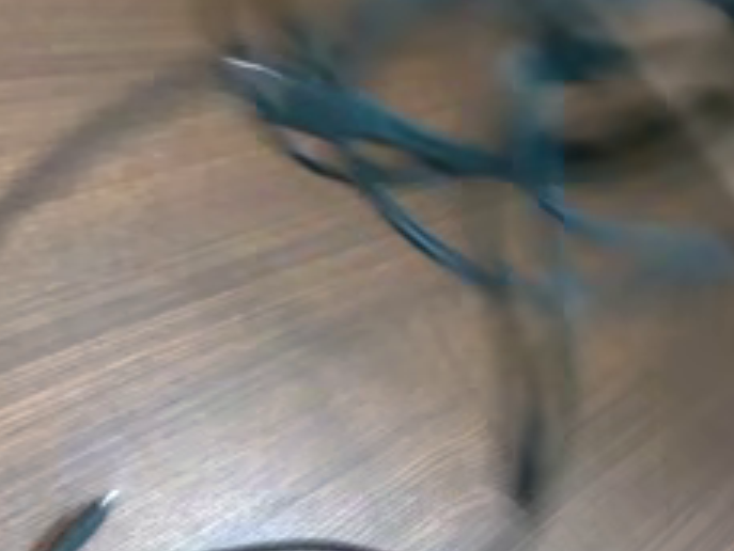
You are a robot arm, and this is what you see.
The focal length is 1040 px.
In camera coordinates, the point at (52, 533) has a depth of 36.8 centimeters.
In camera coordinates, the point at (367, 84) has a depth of 65.8 centimeters.
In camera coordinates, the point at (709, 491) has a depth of 65.9 centimeters.
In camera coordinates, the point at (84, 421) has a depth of 40.0 centimeters.
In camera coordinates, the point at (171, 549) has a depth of 39.7 centimeters.
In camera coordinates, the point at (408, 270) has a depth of 58.4 centimeters.
